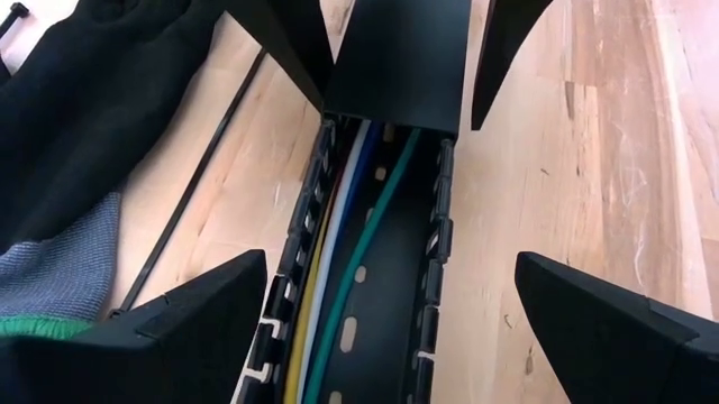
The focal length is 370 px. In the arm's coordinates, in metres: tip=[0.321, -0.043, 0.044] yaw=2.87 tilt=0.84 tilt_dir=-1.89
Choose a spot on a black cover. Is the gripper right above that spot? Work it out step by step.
Black cover: pixel (392, 67)
Spot straight below the gripper: (382, 303)
Error right in the image ≈ 0.001 m
Error up in the image ≈ 0.077 m
Image right, in the arm's axes = (cos(yaw), sin(yaw)) = (cos(2.87), sin(2.87)) = (-0.963, 0.268)
Image up, in the arm's axes = (-sin(yaw), cos(yaw)) = (-0.268, -0.963)
Move = error right · image right + error up · image up = 0.001 · (-0.963, 0.268) + 0.077 · (-0.268, -0.963) = (-0.022, -0.074) m
New position = tip + move = (0.321, -0.043) + (-0.022, -0.074) = (0.299, -0.117) m
Length of the move = √((-0.022)² + (-0.074)²) = 0.077 m
Lined up (within 0.02 m)? 0.077 ≥ 0.02, so no
